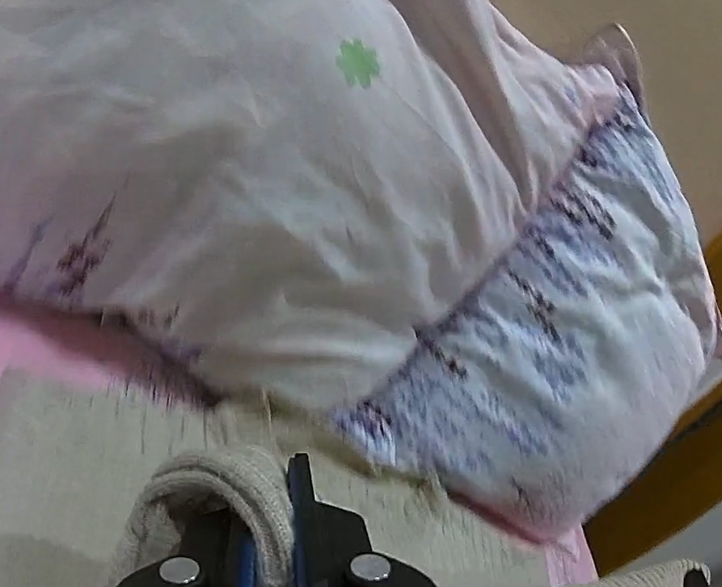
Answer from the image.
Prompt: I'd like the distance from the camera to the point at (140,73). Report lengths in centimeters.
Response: 16.1 cm

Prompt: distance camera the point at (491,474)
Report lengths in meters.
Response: 0.408 m

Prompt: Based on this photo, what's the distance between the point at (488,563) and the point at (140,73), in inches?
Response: 17.9 in

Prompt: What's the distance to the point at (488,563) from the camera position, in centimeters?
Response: 40.2 cm

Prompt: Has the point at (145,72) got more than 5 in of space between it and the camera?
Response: yes

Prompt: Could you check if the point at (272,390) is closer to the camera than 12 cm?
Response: no

